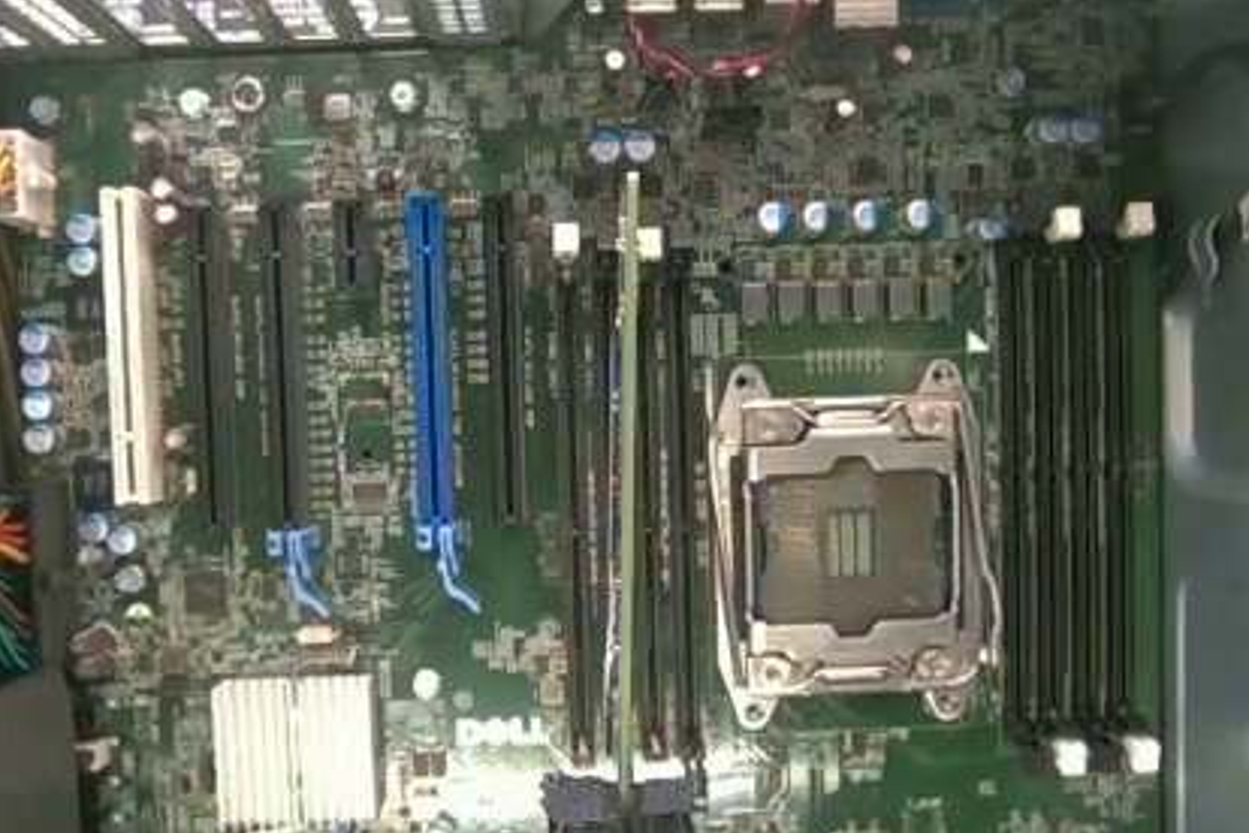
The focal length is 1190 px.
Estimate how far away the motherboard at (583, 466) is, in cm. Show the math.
True size ≈ 30.8 cm
Edge pixels: (69, 477), (1155, 454)
Apparent size = sqrt((1155 - 69)^2 + (477 - 454)^2) = 1086 px
Distance from the camera = focal length * true size / apparent size = 1190 * 30.8 / 1086 = 33.7 cm
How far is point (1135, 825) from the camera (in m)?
0.34
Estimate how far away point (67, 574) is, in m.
0.33
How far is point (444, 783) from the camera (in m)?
0.34
